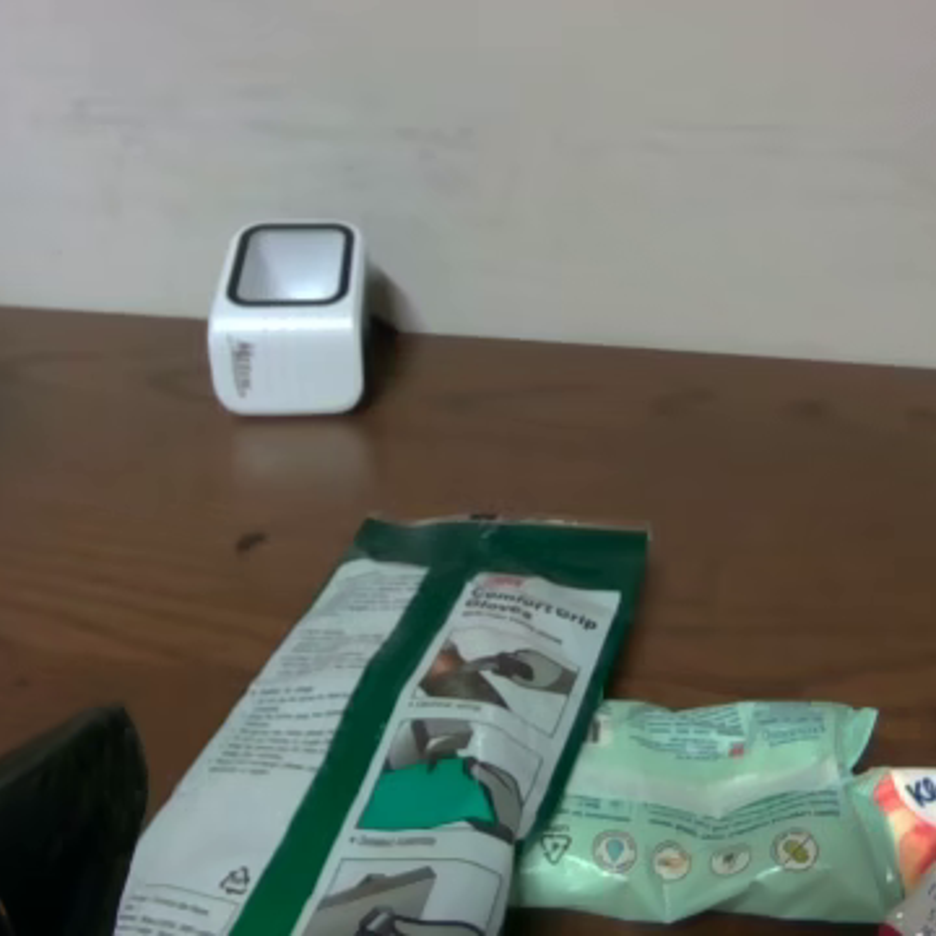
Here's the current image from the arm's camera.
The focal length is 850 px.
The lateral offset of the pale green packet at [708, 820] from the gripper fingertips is 0.047 meters to the right.
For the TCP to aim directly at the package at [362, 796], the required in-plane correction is 0.058 meters to the left and 0.125 meters down.
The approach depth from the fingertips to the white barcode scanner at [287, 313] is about 0.409 meters.
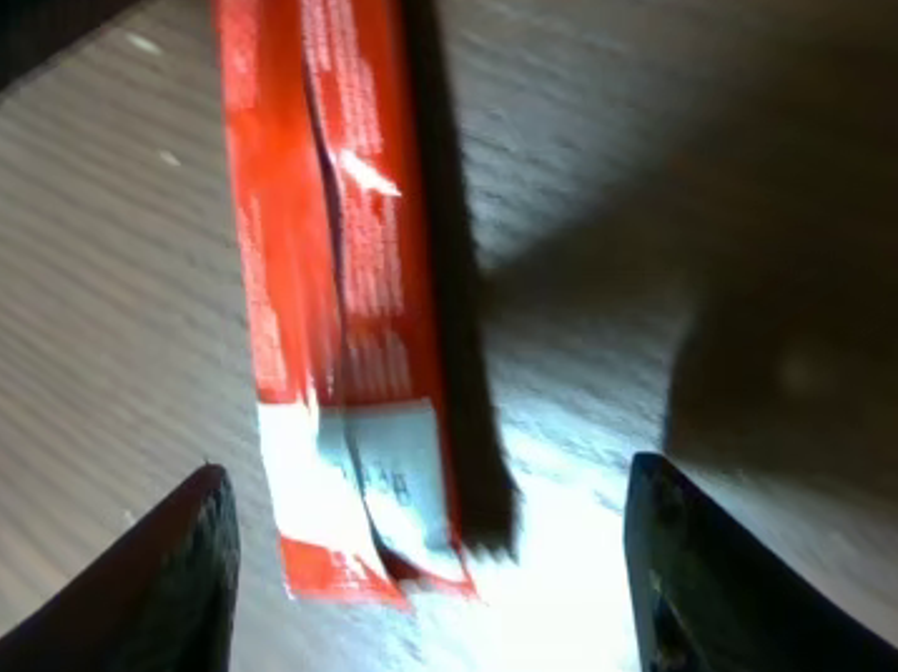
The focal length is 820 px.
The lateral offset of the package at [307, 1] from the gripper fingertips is 0.013 meters to the left.
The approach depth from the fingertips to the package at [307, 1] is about 0.032 meters.
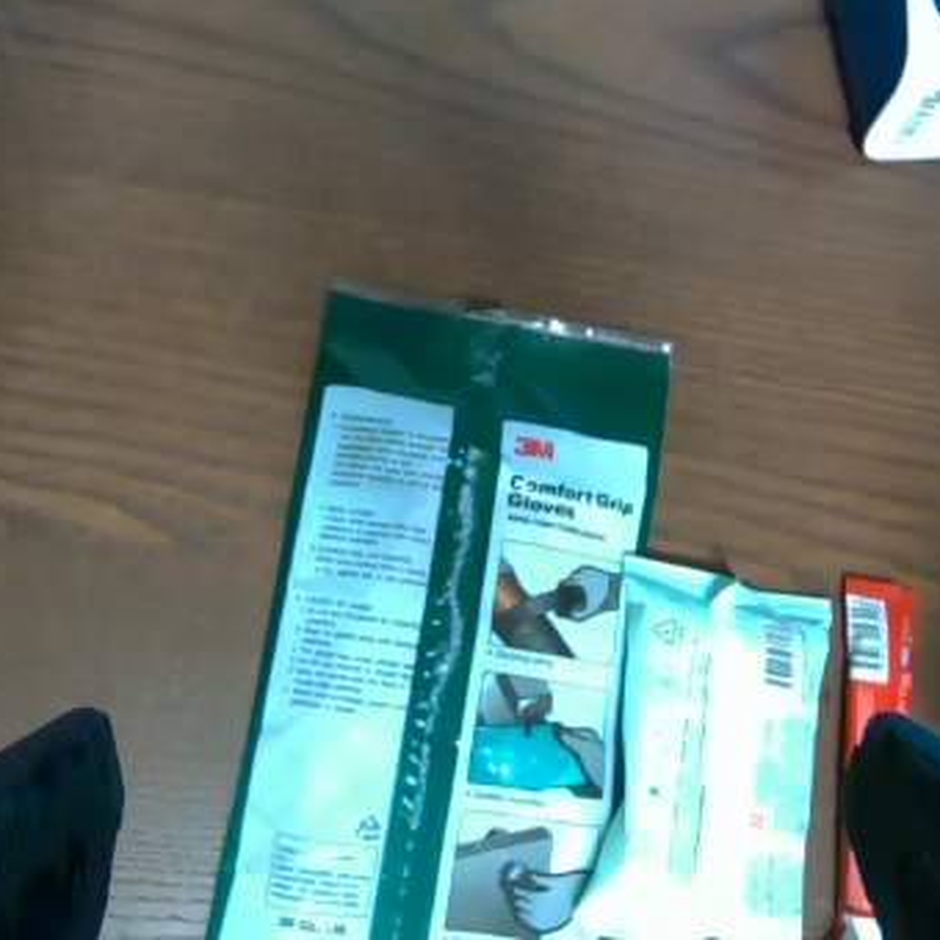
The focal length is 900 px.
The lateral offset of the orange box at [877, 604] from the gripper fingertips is 0.160 meters to the right.
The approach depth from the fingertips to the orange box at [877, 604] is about 0.221 meters.
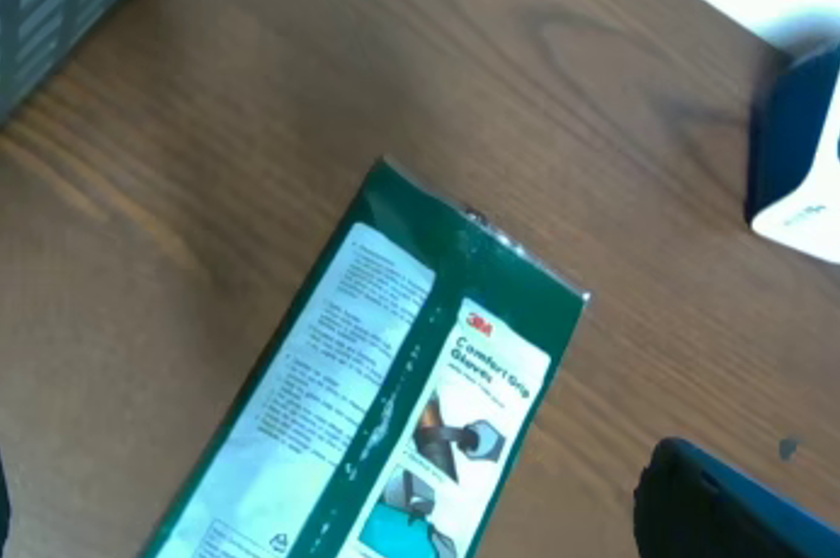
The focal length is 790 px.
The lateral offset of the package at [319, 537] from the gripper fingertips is 0.002 meters to the right.
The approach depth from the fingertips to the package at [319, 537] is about 0.180 meters.
